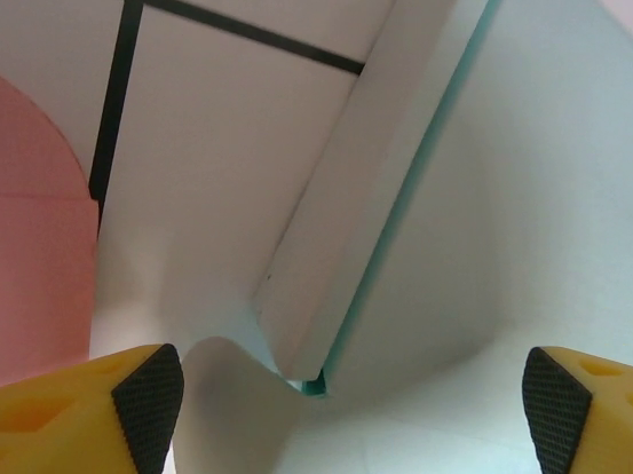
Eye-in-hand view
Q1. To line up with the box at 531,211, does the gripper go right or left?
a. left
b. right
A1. b

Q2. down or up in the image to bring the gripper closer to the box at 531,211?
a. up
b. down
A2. a

